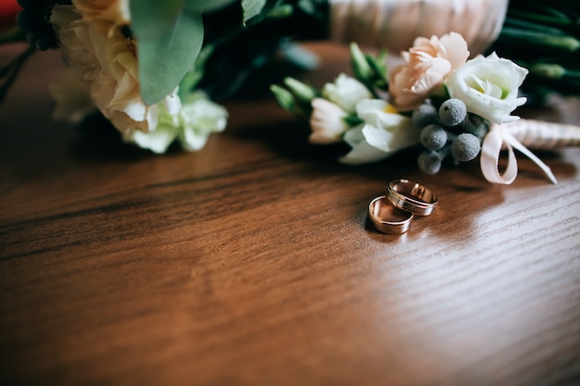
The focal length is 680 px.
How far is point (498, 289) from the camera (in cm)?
24.5
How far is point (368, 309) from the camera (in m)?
0.239
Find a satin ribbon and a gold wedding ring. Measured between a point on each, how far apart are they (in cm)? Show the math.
Satin ribbon: at (493, 156), depth ≈ 28.5 cm
Gold wedding ring: at (411, 197), depth ≈ 30.0 cm
Offset in the image plane ≈ 3.6 cm
Depth offset = 30.0 - 28.5 = 1.5 cm
Total distance = sqrt(offset in the image plane^2 + depth offset^2) = sqrt(3.6^2 + 1.5^2) = 3.9 cm
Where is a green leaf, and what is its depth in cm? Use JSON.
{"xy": [168, 56], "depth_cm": 25.5}
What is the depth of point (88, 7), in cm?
25.8
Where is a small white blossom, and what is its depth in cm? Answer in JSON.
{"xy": [182, 126], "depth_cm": 31.9}
